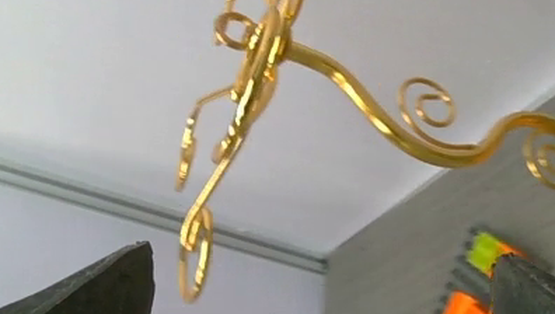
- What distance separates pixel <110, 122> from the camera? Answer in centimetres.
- 80.6 centimetres
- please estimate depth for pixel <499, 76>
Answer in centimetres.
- 60.7 centimetres
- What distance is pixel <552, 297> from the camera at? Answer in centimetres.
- 10.4 centimetres
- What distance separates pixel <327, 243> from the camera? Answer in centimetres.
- 100.1 centimetres
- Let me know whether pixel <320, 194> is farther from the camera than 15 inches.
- yep
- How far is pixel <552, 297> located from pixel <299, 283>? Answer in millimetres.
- 962 millimetres
